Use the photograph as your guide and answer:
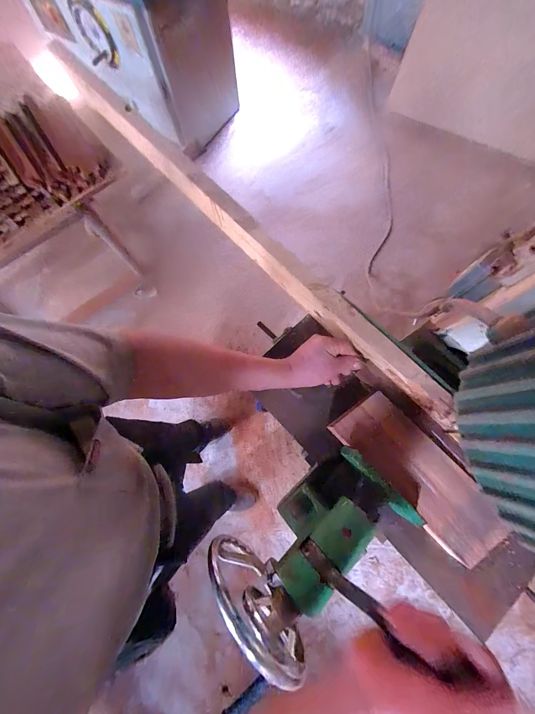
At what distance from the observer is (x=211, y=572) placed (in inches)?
17.71

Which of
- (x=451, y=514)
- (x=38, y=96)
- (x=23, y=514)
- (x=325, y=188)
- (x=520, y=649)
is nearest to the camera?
(x=23, y=514)

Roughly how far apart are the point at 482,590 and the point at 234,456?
1.010 m

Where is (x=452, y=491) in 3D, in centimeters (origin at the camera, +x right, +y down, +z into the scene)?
(27.0, 19.6, 39.5)

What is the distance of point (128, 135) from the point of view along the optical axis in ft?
1.913

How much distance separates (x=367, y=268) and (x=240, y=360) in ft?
4.524

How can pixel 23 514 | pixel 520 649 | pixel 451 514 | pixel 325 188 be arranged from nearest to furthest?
pixel 23 514 < pixel 451 514 < pixel 520 649 < pixel 325 188

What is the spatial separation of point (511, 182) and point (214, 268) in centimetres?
181.3

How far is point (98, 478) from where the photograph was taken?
0.865ft

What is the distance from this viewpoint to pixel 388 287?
1.495 m

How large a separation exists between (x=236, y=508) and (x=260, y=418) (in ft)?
1.320

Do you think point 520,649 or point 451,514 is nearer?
point 451,514

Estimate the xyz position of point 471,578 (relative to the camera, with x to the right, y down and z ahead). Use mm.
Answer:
(304, 331, 403)

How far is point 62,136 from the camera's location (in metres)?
0.863

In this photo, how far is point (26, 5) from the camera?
1208 millimetres

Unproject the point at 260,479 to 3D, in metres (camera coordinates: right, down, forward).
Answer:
(-0.032, 0.560, 1.232)

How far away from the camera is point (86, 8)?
3.480 ft

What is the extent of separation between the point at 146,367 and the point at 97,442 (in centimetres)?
10.4

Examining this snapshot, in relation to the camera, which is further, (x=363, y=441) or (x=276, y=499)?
(x=276, y=499)

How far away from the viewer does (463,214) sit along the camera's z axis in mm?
1756

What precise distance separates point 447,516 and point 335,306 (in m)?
0.346

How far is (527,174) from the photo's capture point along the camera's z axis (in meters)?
1.540

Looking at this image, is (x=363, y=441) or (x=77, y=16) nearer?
(x=363, y=441)
